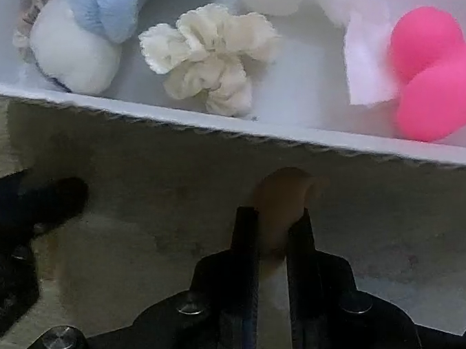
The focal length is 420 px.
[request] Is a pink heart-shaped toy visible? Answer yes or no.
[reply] Yes
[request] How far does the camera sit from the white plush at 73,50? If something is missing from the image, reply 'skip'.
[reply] About 15.6 centimeters.
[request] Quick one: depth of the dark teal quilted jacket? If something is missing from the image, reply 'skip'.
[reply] skip
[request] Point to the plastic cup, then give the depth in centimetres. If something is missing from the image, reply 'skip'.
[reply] skip
